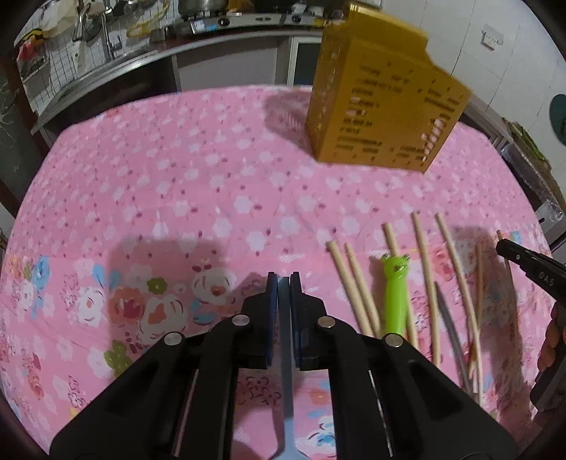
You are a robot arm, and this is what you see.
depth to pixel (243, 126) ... 23.6 centimeters
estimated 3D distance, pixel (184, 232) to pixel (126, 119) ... 25.1 centimeters
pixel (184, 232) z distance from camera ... 15.9 centimeters
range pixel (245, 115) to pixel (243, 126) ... 2.7 centimeters
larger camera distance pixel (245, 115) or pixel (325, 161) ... pixel (245, 115)
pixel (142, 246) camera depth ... 14.7 centimeters
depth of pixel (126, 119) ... 24.3 centimeters
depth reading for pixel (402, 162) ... 21.9 centimeters
